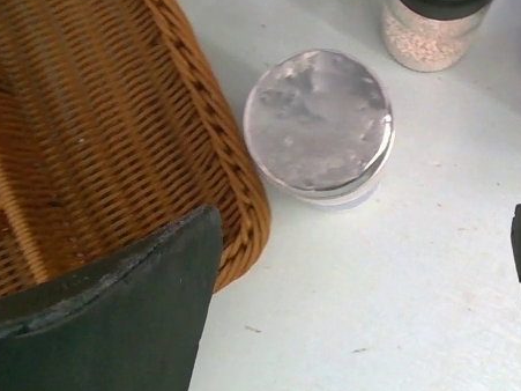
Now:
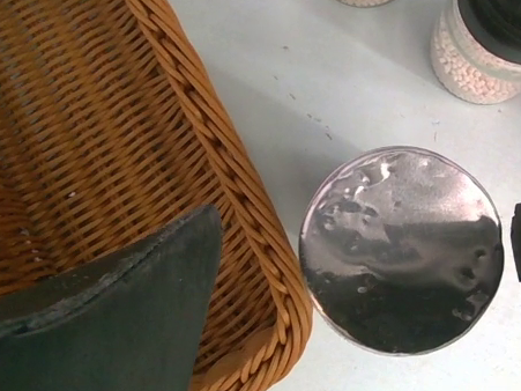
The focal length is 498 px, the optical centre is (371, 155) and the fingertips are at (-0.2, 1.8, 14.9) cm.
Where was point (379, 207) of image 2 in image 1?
[301, 88]
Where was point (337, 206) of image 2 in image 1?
[273, 86]
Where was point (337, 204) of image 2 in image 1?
[273, 84]
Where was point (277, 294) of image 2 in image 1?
[243, 204]
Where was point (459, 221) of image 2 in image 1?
[357, 98]
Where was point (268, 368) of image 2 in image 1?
[232, 264]
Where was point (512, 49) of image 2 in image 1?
[429, 5]
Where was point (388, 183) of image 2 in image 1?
[309, 72]
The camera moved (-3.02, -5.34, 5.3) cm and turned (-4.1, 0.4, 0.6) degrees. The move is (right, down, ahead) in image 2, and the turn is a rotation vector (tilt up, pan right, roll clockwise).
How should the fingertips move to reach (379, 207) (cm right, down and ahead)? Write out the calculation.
Match in image 1: (301, 88)
Lens distortion: small
With the camera's turn undone = (301, 88) rotated by (4.1, -0.4, -0.6) degrees = (296, 52)
Disparity in y = 52 - 207 = -155 px
Pixels from centre = 52 - 155 = -103 px
Depth = (focal length · move down - pixels from centre · move ahead) / disparity = (498 · (-5.34) - (-103) · 5.3) / (-155) = (-2659.32 - (-545.9)) / (-155) = -2113.42 / (-155) = 13.6 cm
Right of the camera = (x - centre x) · depth / focal length = (379 - 371) · 13.6 / 498 = 0.2 cm
Down from the camera = (y - centre y) · depth / focal length = (207 - 155) · 13.6 / 498 = 1.4 cm
Offset = (right, down, depth) - fingertips = (0.2, 1.4, 13.6) - (-0.2, 1.8, 14.9) = (0.4, -0.4, -1.3) cm
Between the fingers? maybe
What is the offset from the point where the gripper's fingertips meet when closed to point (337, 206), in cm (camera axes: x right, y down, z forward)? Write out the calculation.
Match in image 1: (273, 86)
Lens distortion: small
With the camera's turn undone = (273, 86) rotated by (4.1, -0.4, -0.6) degrees = (267, 50)
Disparity in y = 50 - 206 = -156 px
Pixels from centre = 50 - 155 = -105 px
Depth = (focal length · move down - pixels from centre · move ahead) / disparity = (498 · (-5.34) - (-105) · 5.3) / (-156) = (-2659.32 - (-556.5)) / (-156) = -2102.82 / (-156) = 13.5 cm
Right of the camera = (x - centre x) · depth / focal length = (337 - 371) · 13.5 / 498 = -0.9 cm
Down from the camera = (y - centre y) · depth / focal length = (206 - 155) · 13.5 / 498 = 1.4 cm
Offset = (right, down, depth) - fingertips = (-0.9, 1.4, 13.5) - (-0.2, 1.8, 14.9) = (-0.7, -0.4, -1.4) cm
Between the fingers? maybe
